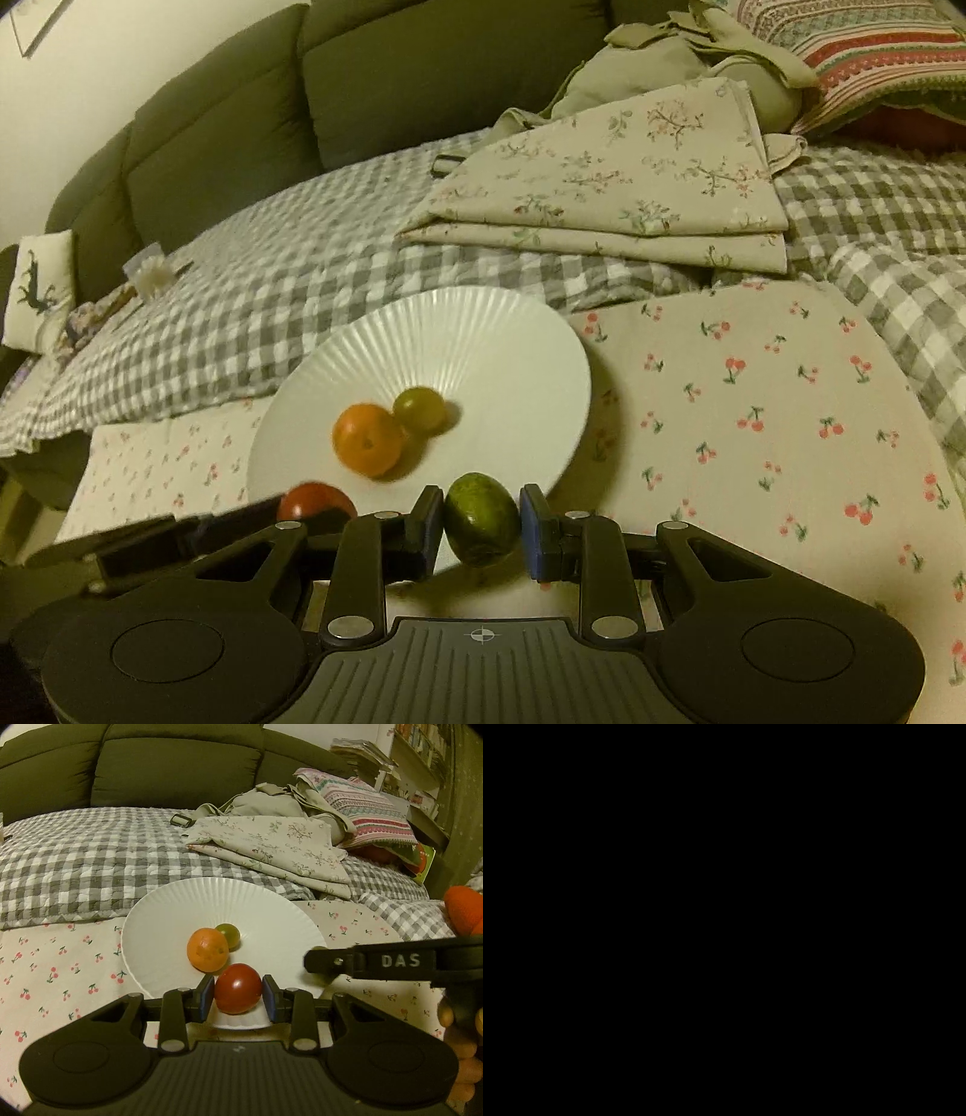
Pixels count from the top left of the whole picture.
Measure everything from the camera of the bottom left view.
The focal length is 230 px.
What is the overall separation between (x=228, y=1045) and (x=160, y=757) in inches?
31.57

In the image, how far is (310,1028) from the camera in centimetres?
7.2

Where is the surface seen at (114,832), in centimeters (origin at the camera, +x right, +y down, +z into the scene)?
(-21.7, -16.4, 32.6)

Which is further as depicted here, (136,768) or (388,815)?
(136,768)

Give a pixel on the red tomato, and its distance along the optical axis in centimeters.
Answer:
(238, 989), 14.4 centimeters

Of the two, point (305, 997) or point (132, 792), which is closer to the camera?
point (305, 997)

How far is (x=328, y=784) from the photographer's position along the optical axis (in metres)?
0.507

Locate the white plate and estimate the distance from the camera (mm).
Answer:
[169, 935], 233 mm

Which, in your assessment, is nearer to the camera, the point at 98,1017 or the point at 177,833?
the point at 98,1017

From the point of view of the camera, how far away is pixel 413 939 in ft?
0.954

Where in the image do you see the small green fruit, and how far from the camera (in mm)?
[228,933], 237 mm

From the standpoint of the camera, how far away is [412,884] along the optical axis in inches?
21.50

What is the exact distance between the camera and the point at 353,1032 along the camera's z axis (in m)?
0.063

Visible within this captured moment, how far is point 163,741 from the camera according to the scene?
0.529 m

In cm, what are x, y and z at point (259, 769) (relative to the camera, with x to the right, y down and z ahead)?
(7.7, -57.4, 67.5)

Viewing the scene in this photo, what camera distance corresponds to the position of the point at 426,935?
0.282 meters

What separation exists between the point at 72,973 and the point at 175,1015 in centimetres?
17.6

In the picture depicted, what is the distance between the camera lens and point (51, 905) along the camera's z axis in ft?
0.699

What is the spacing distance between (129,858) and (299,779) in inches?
23.85

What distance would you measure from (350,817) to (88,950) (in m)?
0.612
